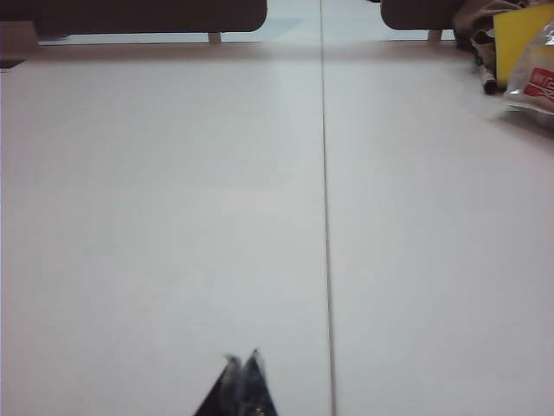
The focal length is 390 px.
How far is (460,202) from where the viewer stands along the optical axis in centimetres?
33.7

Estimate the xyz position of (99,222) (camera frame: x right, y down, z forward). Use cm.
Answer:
(-15.2, 1.3, 32.8)

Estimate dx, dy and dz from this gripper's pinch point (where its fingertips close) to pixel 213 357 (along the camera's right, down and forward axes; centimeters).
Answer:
(-3.0, 4.9, 13.1)

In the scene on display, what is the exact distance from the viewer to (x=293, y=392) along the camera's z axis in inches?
8.23

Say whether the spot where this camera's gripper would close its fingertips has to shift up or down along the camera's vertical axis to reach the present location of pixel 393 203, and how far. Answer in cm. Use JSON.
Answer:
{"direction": "up", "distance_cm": 4.0}

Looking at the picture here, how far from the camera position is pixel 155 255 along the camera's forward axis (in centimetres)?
29.5

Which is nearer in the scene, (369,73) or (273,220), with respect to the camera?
(273,220)

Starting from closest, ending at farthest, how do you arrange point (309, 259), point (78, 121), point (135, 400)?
1. point (135, 400)
2. point (309, 259)
3. point (78, 121)

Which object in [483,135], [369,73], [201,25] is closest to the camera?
[483,135]

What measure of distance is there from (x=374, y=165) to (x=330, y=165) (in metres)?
0.04

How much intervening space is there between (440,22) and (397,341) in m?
0.66

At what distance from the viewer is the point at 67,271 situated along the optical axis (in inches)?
11.18

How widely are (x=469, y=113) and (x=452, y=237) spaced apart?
0.794ft

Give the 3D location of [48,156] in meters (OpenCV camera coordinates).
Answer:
(-0.248, -0.053, 0.419)

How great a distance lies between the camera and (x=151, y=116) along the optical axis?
19.44 inches

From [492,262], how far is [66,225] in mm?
331

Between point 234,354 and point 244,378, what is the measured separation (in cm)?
1.7

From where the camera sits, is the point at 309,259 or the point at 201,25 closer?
the point at 309,259

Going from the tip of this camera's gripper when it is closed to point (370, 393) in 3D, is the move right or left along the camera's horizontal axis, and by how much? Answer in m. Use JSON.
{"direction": "right", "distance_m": 0.055}

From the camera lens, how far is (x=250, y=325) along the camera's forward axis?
243 mm

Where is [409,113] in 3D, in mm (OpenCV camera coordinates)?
(155, -113, 481)

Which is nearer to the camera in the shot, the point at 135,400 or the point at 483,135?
the point at 135,400

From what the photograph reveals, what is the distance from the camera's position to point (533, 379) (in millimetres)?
210

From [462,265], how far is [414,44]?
0.56 metres

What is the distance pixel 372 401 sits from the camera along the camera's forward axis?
0.20 meters

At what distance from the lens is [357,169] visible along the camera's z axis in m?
0.38

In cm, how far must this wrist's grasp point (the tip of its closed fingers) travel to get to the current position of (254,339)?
14.6
